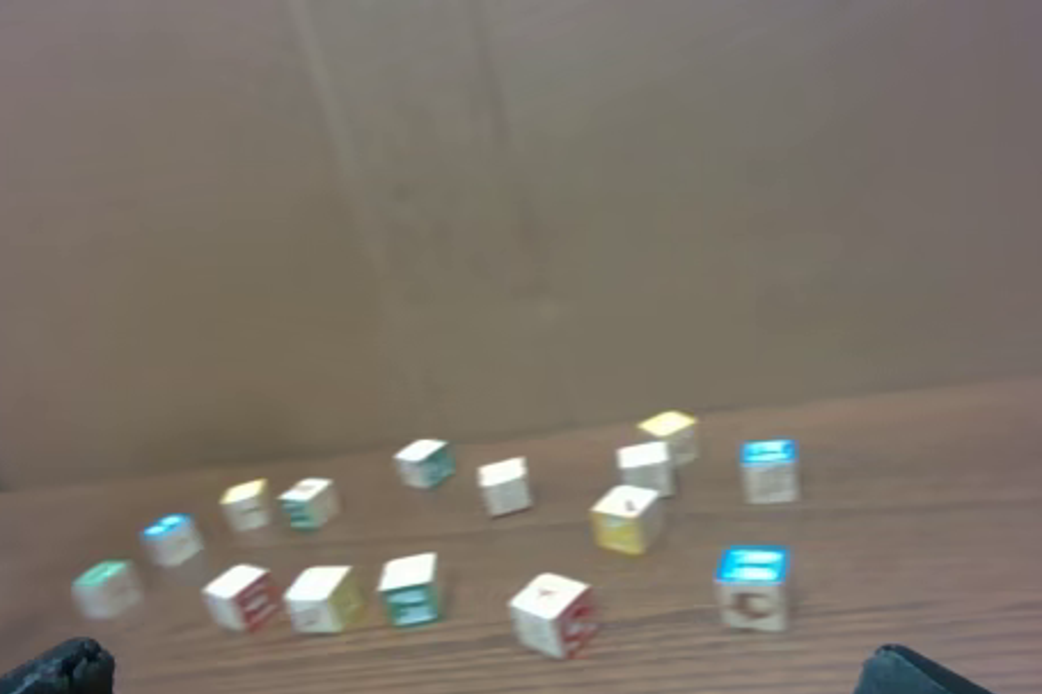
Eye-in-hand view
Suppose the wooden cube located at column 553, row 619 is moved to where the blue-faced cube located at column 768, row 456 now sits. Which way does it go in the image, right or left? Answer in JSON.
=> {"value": "right"}
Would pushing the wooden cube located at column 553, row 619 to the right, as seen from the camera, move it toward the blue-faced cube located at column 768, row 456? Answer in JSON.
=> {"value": "yes"}
